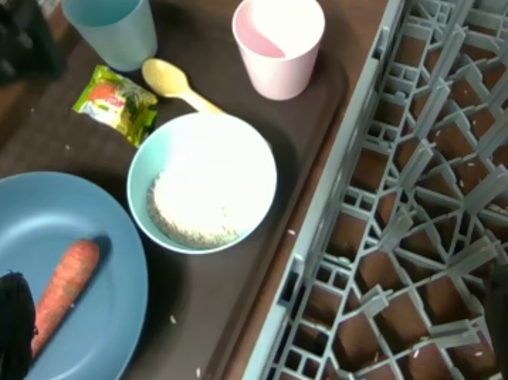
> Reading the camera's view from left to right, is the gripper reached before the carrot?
no
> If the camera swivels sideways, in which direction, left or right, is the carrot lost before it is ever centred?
right
